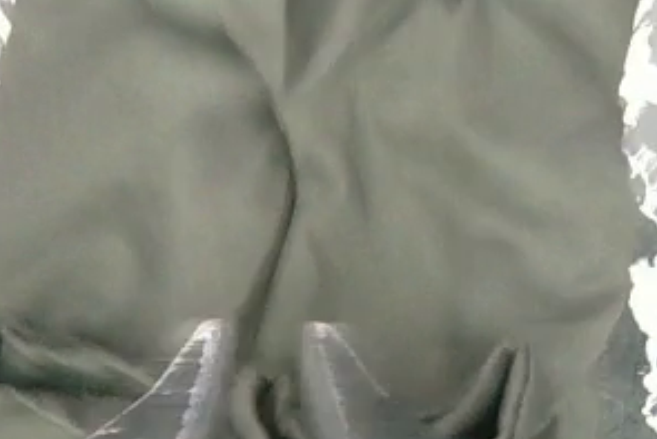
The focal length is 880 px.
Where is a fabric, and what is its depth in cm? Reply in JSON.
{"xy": [317, 50], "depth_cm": 31.3}
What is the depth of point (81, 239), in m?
0.31
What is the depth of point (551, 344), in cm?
27.0
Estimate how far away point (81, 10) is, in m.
0.34
